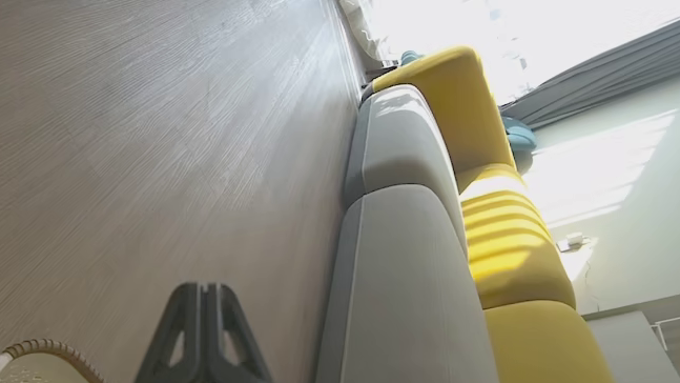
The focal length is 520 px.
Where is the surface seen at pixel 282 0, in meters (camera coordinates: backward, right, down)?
(-2.347, -0.262, -0.839)

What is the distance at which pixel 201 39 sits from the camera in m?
1.360

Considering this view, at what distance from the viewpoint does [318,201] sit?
1.842 meters

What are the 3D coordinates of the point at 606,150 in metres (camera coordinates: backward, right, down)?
(-3.712, 1.638, -0.241)

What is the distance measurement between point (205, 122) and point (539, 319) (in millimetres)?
1474

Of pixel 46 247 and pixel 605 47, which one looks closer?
pixel 46 247

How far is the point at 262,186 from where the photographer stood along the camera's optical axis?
1.397m

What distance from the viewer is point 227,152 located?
49.46 inches

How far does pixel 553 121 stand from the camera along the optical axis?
172.63 inches

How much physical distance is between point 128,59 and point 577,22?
12.632 ft

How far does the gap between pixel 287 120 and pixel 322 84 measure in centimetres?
76.0

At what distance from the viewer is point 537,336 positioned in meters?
1.963

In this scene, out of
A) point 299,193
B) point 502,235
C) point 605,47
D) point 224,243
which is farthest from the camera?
point 605,47

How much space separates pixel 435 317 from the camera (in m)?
1.266

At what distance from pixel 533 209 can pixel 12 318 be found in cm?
255.6

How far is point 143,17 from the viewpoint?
3.577ft

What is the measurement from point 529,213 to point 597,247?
445 mm

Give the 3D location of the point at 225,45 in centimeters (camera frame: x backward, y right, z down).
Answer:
(-151.3, -33.5, -42.7)

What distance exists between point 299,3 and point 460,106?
112.8cm

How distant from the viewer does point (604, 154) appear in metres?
3.672

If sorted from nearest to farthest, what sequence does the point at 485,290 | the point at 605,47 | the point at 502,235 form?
1. the point at 485,290
2. the point at 502,235
3. the point at 605,47

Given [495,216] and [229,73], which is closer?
[229,73]

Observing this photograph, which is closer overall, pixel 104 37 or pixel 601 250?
pixel 104 37
